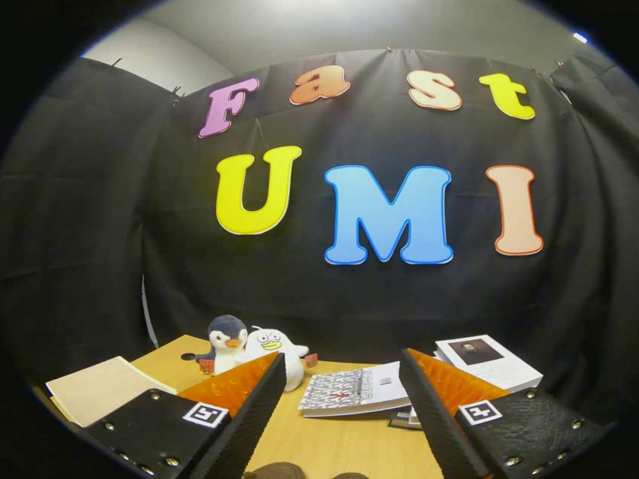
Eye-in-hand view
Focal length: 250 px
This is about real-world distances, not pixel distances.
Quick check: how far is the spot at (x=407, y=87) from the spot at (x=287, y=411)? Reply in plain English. ~1122 mm
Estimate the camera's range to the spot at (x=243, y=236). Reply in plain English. Approximately 791 mm.
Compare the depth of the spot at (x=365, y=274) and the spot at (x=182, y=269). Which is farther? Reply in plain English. The spot at (x=182, y=269) is further away.
